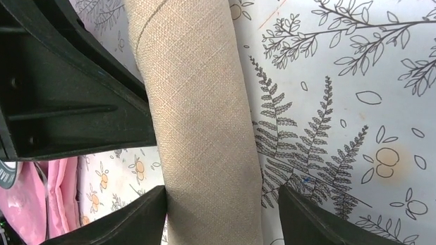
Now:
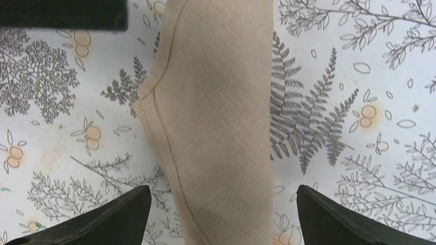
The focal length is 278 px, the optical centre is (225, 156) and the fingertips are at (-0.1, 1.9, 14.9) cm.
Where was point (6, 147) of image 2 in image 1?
[100, 173]
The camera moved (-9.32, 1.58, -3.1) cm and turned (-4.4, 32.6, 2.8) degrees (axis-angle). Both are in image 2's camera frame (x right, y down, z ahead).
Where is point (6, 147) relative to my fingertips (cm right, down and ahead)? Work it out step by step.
Same point in image 1: (100, 173)
Lens distortion: small
Corrected for the turn = (100, 173) rotated by (4.4, -32.6, -2.8) degrees = (-197, 171)
Shift in x = -197 - 6 = -203 px
Pixels from centre = -197 - 225 = -422 px
Depth = (focal length * move right - pixels from centre * move ahead) / shift = (278 * (-9.32) - (-422) * (-3.1)) / (-203) = (-2590.96 - 1308.2) / (-203) = -3899.16 / (-203) = 19.2 cm
Right of the camera ~ -15.3 cm
Down from the camera ~ -0.6 cm
From the fingertips = (right, down, depth) - fingertips = (-15.3, -0.6, 19.2) - (-0.1, 1.9, 14.9) = (-15.2, -2.5, 4.3) cm
Between the fingers? no
